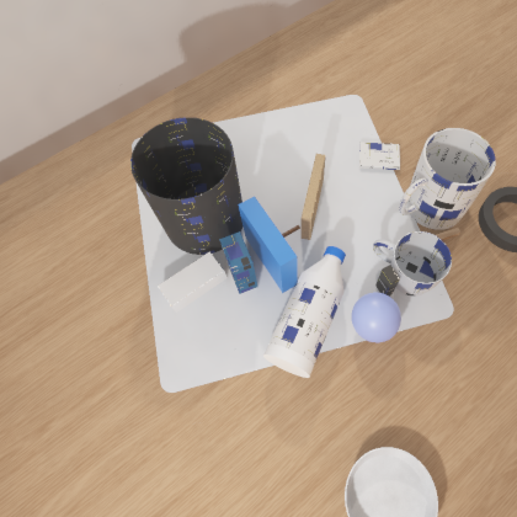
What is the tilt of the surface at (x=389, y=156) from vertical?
90 degrees

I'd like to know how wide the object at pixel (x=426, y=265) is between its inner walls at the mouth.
8 cm

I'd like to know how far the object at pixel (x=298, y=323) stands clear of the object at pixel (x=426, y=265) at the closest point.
4 cm

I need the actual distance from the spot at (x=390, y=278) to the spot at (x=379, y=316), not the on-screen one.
6 cm

